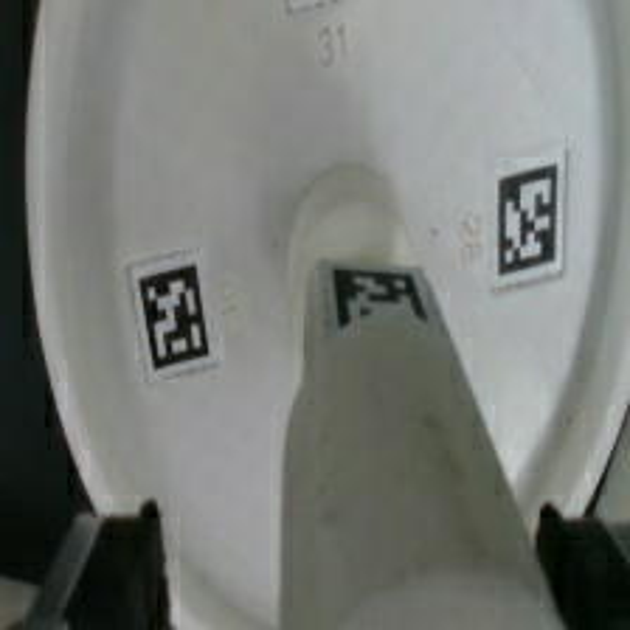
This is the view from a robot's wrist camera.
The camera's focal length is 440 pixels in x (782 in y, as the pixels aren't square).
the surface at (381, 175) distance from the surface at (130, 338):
3.7 in
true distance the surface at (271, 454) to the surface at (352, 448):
4.1 in
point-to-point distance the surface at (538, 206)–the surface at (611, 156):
1.0 in
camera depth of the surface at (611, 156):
5.9 in
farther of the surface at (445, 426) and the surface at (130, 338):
The surface at (130, 338)
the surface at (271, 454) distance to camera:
6.7 in
